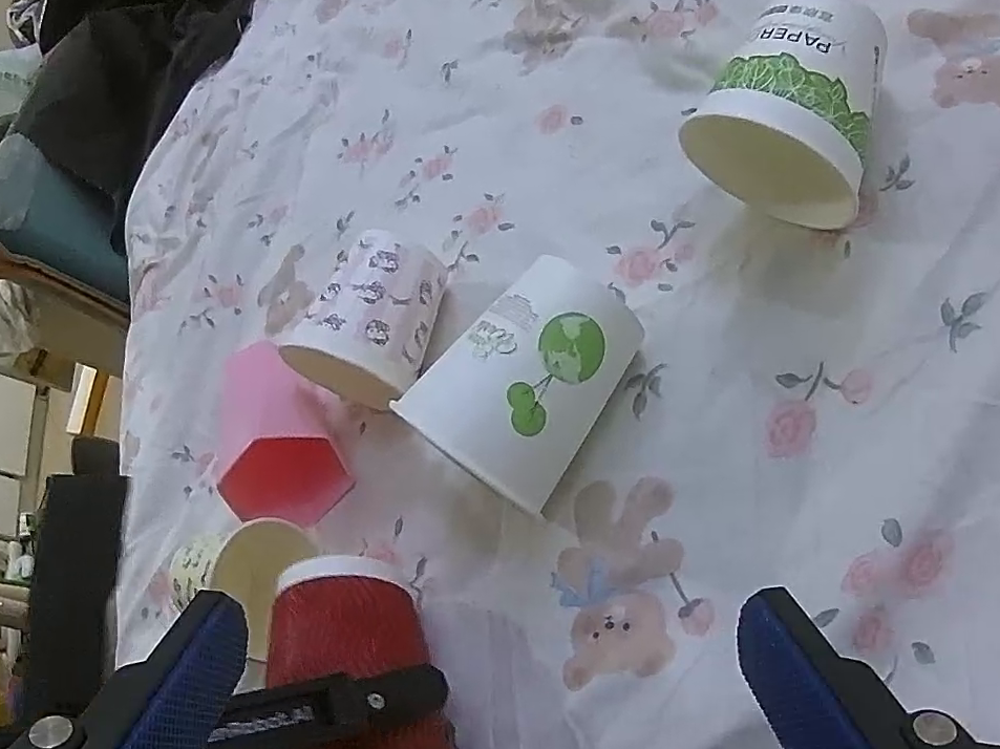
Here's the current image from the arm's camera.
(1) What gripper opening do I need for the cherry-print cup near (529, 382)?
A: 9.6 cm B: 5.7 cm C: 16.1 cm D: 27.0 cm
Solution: B: 5.7 cm
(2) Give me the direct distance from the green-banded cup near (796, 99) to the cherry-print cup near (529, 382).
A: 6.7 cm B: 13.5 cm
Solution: B: 13.5 cm
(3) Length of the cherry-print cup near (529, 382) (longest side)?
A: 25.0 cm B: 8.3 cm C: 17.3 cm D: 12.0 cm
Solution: B: 8.3 cm
